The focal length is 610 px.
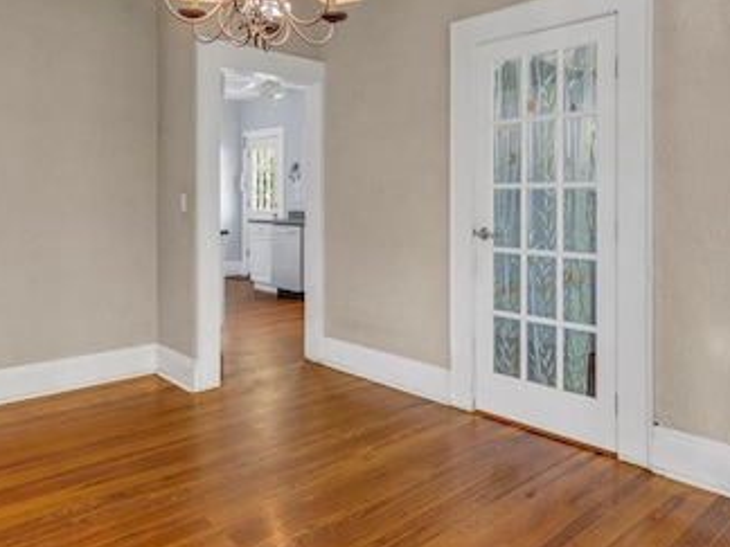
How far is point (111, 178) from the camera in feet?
12.6

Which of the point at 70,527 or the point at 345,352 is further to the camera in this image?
the point at 345,352

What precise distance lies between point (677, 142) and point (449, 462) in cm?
168

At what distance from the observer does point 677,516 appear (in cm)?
230

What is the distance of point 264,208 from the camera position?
8486 millimetres

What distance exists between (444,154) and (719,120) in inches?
55.7

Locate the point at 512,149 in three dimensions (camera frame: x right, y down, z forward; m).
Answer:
(0.77, -0.65, 3.06)

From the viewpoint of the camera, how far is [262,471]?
8.88ft

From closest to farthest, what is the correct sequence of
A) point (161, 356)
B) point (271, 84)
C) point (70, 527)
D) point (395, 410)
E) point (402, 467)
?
point (70, 527)
point (402, 467)
point (395, 410)
point (161, 356)
point (271, 84)

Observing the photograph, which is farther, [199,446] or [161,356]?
[161,356]

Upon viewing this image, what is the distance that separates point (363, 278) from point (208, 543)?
2.04 metres

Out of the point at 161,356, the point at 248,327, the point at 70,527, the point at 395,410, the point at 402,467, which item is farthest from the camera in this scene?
the point at 248,327

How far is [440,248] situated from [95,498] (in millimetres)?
2021

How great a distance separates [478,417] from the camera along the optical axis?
3294 millimetres

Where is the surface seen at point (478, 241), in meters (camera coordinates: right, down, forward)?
(0.62, -0.18, 3.25)

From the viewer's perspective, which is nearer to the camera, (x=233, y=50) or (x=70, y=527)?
(x=70, y=527)

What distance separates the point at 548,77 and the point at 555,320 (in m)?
1.19

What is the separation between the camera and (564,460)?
9.09 feet

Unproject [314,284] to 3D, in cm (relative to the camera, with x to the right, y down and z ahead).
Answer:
(-34, 6, 428)

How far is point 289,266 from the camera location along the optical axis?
6940 mm

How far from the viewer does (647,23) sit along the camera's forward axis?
97.1 inches

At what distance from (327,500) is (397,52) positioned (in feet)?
8.21

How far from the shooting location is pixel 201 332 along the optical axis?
3.70m
